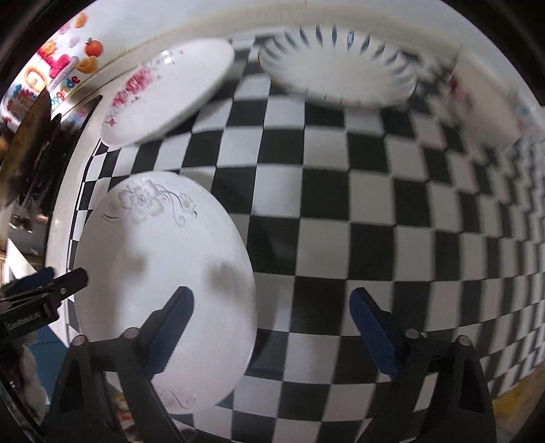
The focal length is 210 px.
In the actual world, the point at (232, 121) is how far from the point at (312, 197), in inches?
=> 5.4 inches
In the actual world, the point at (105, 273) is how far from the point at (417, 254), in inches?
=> 14.1 inches
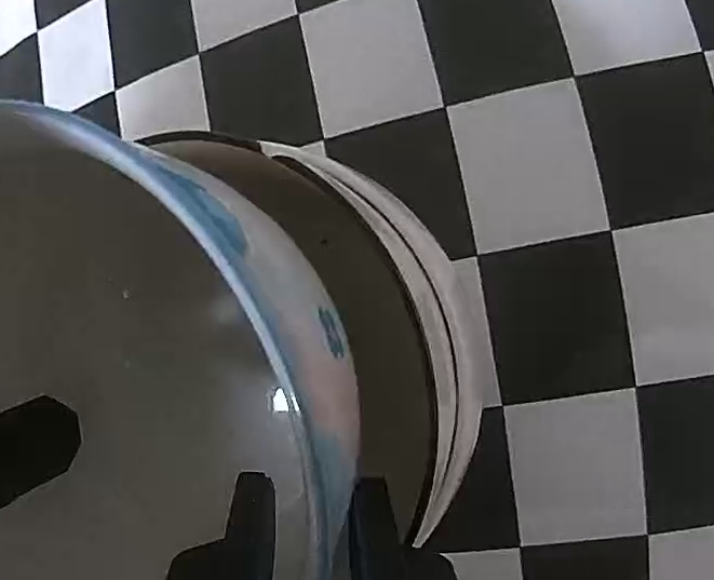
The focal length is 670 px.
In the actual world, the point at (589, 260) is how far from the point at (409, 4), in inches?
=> 3.8 inches
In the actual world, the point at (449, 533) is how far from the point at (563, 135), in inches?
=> 5.0 inches
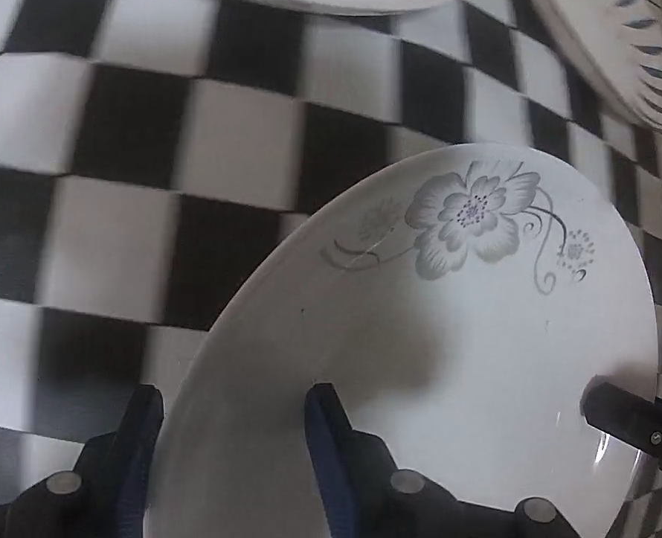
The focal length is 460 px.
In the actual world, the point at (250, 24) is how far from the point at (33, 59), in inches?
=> 4.4 inches
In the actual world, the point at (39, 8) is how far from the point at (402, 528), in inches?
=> 10.2 inches
